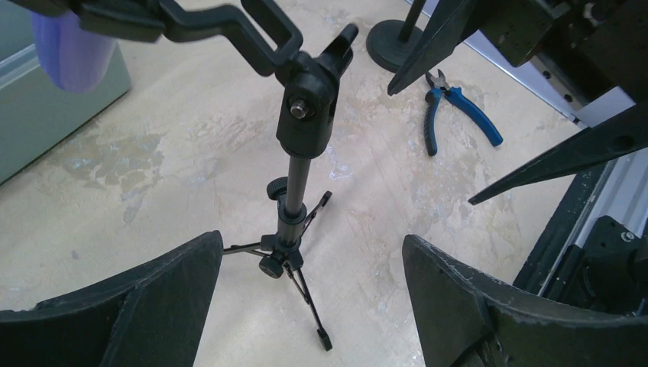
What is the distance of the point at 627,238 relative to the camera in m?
0.437

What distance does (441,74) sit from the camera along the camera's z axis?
50.6cm

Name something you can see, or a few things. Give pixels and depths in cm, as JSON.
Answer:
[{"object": "pole", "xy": [294, 199], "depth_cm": 19.3}]

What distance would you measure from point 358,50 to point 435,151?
210mm

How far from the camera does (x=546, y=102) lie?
1.792 feet

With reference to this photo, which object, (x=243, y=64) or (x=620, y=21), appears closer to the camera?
(x=620, y=21)

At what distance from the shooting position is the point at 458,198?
0.436 metres

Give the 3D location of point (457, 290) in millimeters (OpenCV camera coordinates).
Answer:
(34, 28, 87)

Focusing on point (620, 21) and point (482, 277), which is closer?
point (482, 277)

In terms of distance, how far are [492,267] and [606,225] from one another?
0.189 m

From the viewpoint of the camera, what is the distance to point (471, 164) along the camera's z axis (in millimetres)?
463

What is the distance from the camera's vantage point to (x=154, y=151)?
0.395m

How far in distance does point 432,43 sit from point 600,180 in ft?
1.508

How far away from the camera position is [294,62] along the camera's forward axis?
0.108 metres

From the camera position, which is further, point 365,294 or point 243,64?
point 243,64

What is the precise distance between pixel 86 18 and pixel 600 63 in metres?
0.220

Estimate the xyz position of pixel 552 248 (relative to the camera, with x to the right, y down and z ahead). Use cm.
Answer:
(29.4, 8.4, 42.8)

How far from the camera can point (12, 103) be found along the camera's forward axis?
298 mm
